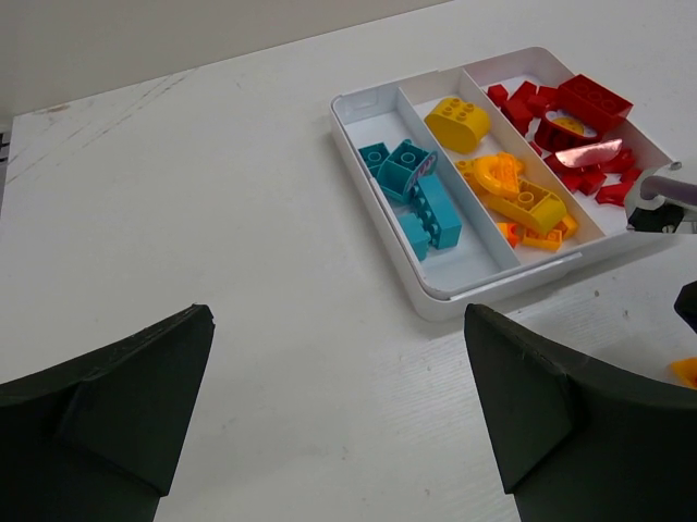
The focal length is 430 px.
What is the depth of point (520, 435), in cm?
10.3
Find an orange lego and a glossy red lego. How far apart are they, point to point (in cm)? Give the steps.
Orange lego: at (497, 171), depth ≈ 39.4 cm
Glossy red lego: at (584, 98), depth ≈ 41.7 cm
Offset across the image ≈ 12.3 cm
Depth offset = 41.7 - 39.4 = 2.3 cm
Total distance = √(offset across the image² + depth offset²) = √(12.3² + 2.3²) = 12.5 cm
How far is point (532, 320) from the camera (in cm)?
35.7
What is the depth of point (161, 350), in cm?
11.4
